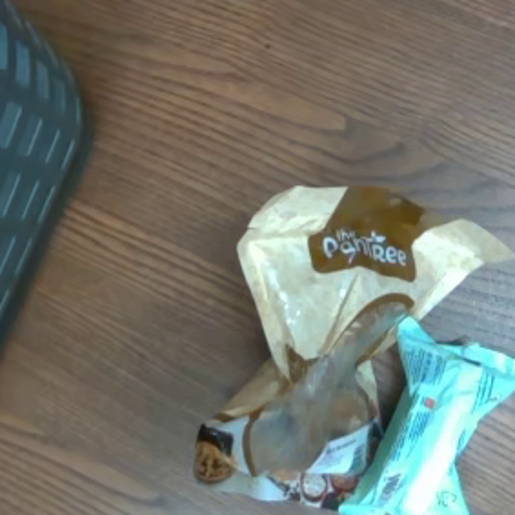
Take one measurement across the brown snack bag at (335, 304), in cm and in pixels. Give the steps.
True size ≈ 18.9 cm
Edges: (213, 485), (406, 200)
Apparent size = sqrt((406 - 213)^2 + (485 - 200)^2) = 344 px
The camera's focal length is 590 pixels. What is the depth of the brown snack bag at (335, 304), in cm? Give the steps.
Depth = focal length * true size / apparent size = 590 * 18.9 / 344 = 32.4 cm
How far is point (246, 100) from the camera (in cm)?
39.4
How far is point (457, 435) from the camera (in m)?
0.339
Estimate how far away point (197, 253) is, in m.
0.402
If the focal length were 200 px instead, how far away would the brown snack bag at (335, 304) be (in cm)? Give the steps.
Depth = focal length * true size / apparent size = 200 * 18.9 / 344 = 11.0 cm
